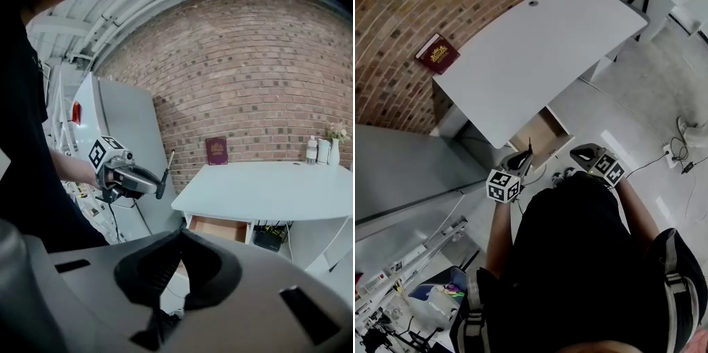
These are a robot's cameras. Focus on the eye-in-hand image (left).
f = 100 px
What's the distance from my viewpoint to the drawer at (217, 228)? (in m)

0.521 metres.

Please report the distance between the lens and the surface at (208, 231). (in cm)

53.5 centimetres.

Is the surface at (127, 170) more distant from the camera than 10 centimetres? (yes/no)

Yes.

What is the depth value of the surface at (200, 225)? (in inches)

22.7 inches.

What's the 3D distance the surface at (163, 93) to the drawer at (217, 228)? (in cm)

116.0 centimetres.

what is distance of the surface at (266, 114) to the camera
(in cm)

52.9 centimetres.

